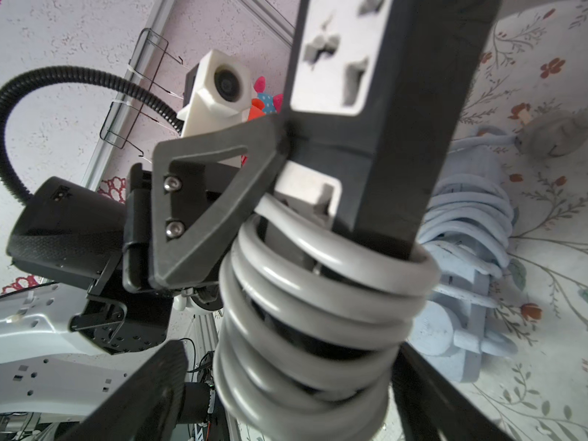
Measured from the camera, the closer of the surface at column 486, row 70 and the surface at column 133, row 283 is the surface at column 133, row 283.
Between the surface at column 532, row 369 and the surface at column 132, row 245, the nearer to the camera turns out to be the surface at column 132, row 245.
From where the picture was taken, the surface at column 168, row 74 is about 56 cm away.
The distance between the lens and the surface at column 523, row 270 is 20 cm.
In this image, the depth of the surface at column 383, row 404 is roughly 8 cm.
